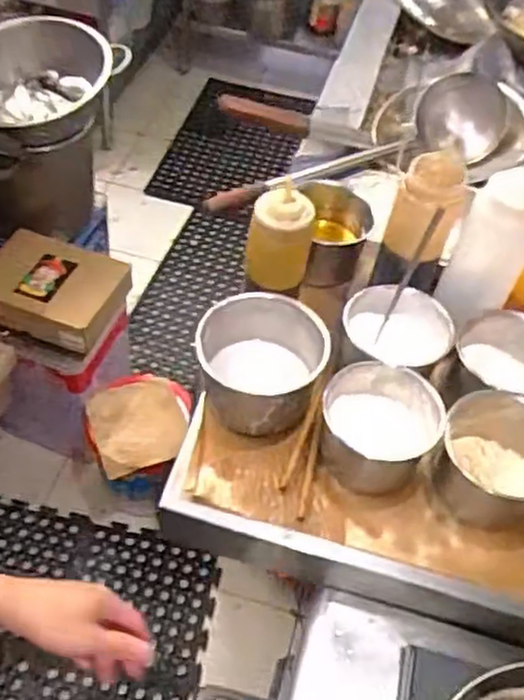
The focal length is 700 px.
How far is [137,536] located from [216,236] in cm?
100.1

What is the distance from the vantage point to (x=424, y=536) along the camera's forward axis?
0.715 metres

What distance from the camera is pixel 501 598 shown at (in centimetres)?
68.9

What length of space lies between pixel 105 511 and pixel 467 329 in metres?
1.033

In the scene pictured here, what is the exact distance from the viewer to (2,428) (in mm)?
1618

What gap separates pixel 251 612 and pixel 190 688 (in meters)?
0.220

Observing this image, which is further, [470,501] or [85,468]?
[85,468]

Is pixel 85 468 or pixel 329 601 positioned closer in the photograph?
pixel 329 601

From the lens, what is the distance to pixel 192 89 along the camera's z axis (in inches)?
103.30

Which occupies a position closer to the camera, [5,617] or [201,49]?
[5,617]

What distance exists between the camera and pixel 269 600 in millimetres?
1429

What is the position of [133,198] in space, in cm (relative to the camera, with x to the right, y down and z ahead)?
(-39.9, -46.6, 217.5)

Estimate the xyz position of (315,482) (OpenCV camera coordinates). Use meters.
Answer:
(0.057, 0.142, 0.745)

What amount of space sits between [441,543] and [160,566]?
89.5 centimetres

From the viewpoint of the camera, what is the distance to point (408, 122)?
4.061 ft

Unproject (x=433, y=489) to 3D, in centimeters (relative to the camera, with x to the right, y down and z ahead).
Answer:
(17.7, 14.5, 73.4)

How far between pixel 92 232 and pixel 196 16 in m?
1.280

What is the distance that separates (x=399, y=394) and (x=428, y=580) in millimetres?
194

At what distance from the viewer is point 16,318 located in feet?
4.434

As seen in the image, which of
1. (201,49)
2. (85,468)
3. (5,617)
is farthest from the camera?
(201,49)

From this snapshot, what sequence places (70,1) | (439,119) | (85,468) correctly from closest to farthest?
(439,119) < (85,468) < (70,1)

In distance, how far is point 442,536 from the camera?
718mm

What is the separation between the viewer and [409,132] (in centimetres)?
124.6
